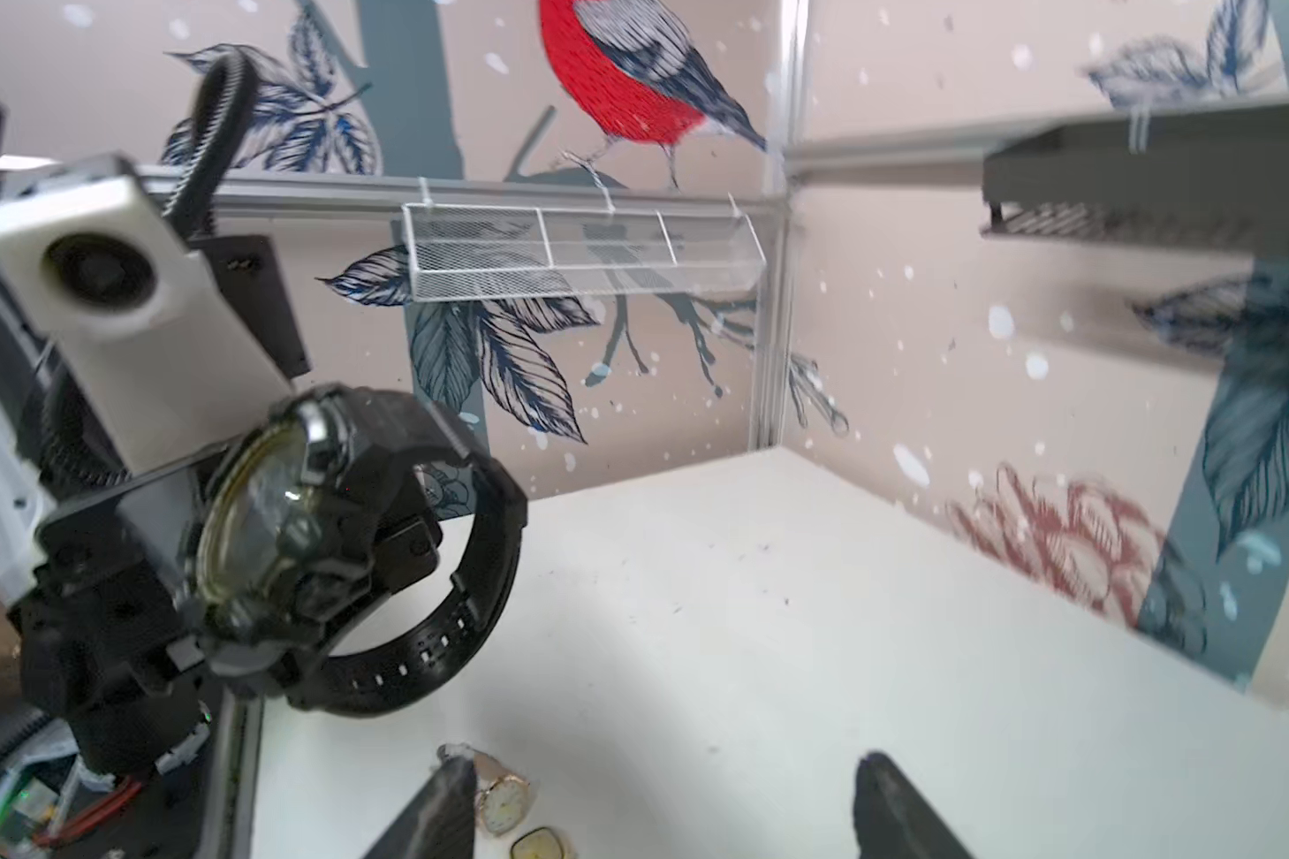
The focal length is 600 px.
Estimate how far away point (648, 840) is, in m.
0.372
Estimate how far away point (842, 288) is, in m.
0.854
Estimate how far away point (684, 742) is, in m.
0.440
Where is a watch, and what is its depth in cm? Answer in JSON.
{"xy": [504, 790], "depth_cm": 39.2}
